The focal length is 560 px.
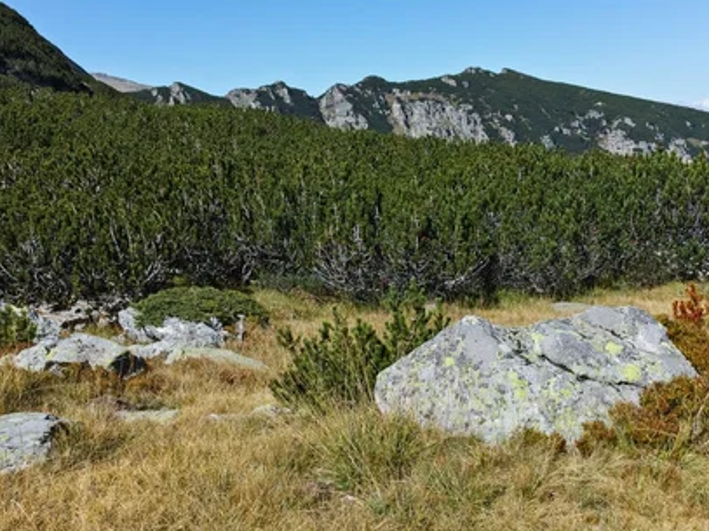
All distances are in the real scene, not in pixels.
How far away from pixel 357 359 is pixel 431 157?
62.9 ft

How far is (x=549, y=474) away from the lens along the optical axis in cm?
423

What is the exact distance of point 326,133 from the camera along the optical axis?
2931 cm

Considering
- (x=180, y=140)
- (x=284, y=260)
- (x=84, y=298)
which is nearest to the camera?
(x=84, y=298)

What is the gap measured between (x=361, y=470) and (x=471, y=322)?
6.95 feet

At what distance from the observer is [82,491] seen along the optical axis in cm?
406

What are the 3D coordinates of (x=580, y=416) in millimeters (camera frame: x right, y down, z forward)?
(2083, 1392, 4976)

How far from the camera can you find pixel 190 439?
5.13 meters

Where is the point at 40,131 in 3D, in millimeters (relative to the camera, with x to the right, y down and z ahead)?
(-12551, -5353, 24177)

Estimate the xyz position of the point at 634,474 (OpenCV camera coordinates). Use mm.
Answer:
(2262, 1684, 4306)

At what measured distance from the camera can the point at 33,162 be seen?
18930 millimetres

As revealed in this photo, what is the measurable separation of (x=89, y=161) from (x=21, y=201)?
14.1 ft

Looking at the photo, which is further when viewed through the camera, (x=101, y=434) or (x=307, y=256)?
(x=307, y=256)

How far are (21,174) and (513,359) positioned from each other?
17.2m

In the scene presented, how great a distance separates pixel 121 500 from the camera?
12.9 feet

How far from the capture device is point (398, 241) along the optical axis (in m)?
14.1

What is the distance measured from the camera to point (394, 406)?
538cm

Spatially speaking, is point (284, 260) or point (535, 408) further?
point (284, 260)

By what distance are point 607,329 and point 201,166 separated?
15233mm

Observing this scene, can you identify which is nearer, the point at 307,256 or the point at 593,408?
the point at 593,408

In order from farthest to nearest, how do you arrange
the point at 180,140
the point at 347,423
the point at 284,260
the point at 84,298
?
the point at 180,140 > the point at 284,260 > the point at 84,298 > the point at 347,423

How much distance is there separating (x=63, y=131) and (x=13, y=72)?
132ft

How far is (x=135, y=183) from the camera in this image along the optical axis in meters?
17.4
